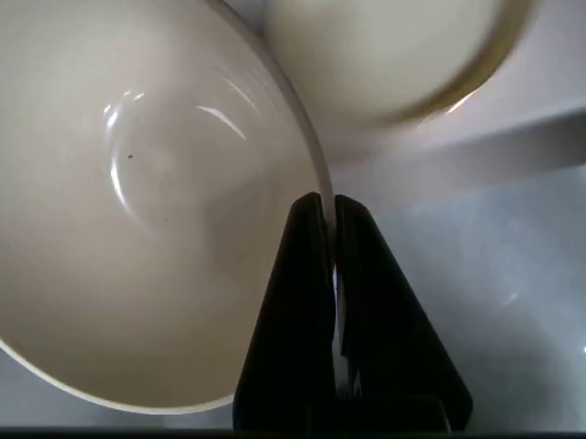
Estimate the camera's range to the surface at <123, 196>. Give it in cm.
~17.9 cm
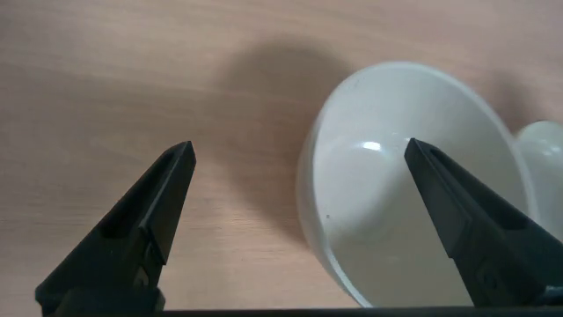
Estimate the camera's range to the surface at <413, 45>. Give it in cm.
~23.8 cm
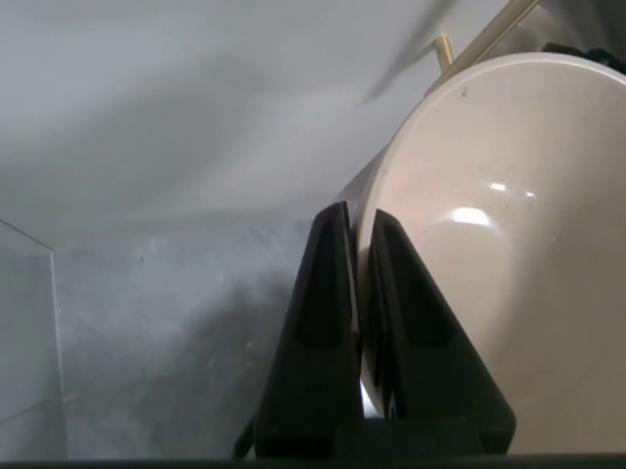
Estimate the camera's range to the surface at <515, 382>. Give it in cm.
~16.5 cm
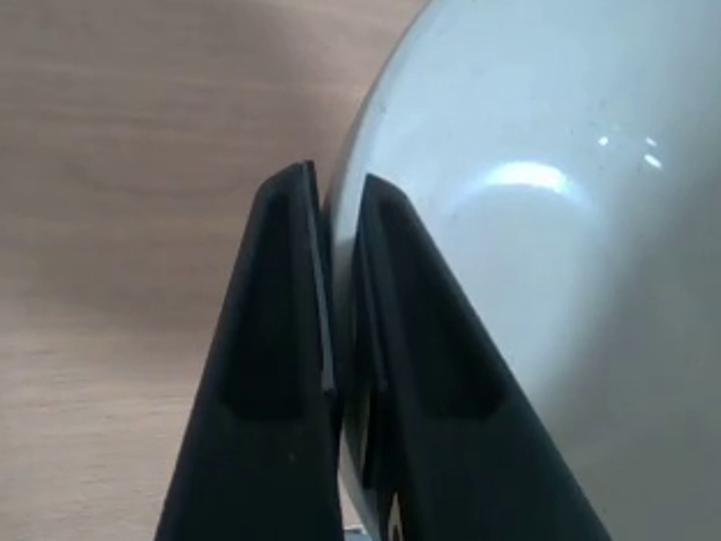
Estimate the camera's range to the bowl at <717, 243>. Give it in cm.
~18.0 cm
